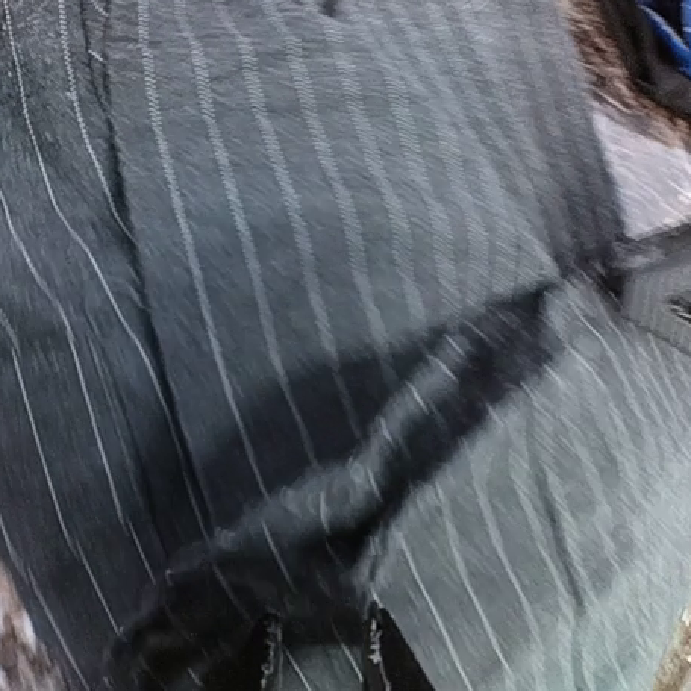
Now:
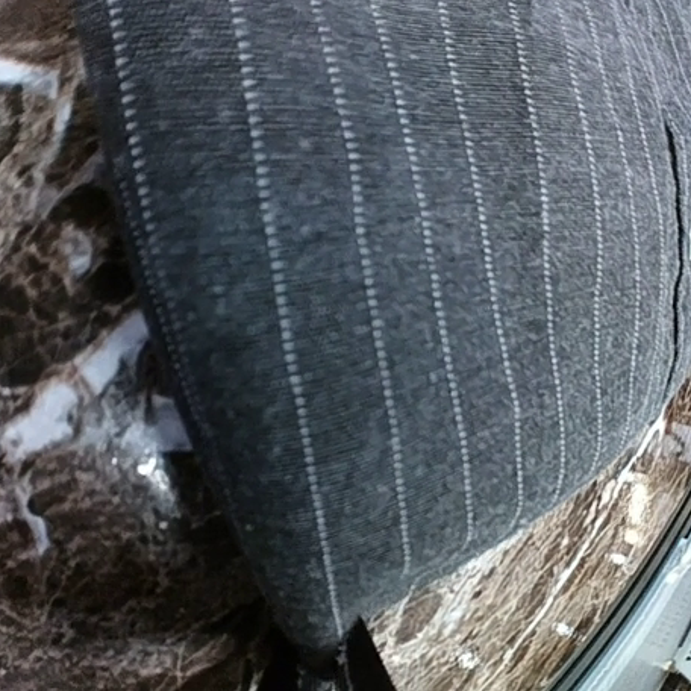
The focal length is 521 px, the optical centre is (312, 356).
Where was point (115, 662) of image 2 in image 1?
out of view
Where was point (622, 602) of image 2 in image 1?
out of view
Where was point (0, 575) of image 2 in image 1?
out of view
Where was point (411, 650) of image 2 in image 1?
out of view
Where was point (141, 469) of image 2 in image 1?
out of view
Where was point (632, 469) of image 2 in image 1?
out of view
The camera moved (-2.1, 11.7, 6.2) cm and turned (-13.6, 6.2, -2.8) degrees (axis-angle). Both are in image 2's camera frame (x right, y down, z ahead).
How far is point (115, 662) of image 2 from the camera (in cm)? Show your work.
In image 1: out of view, so can't triangulate
Depth by eye ≈ 7.3 cm
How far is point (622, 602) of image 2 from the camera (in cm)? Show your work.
In image 1: out of view, so can't triangulate
Depth by eye ≈ 23.8 cm
